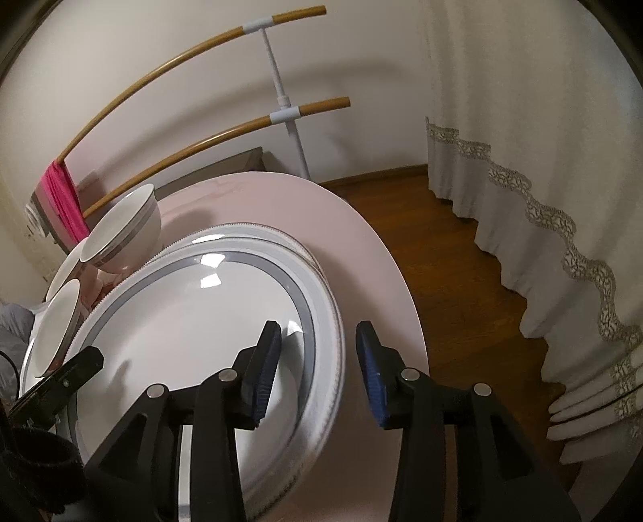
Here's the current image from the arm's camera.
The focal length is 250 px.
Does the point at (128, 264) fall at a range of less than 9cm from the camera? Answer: no
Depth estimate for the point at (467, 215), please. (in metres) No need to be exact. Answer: 1.04m
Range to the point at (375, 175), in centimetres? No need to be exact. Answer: 151cm
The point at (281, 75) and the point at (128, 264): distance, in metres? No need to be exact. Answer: 1.31m
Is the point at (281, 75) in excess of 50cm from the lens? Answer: yes
